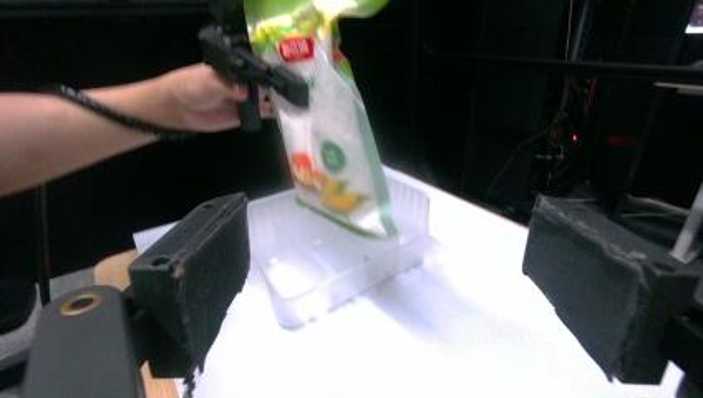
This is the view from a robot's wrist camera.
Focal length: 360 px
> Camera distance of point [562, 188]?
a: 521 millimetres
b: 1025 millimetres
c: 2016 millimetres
c
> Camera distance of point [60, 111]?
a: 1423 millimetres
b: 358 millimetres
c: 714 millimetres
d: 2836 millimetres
b
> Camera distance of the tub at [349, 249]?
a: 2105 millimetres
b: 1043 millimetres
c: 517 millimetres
c
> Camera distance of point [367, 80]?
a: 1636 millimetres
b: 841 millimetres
a
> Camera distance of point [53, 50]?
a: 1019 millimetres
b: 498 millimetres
a
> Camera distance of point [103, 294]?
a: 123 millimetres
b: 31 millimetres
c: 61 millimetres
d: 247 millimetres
c
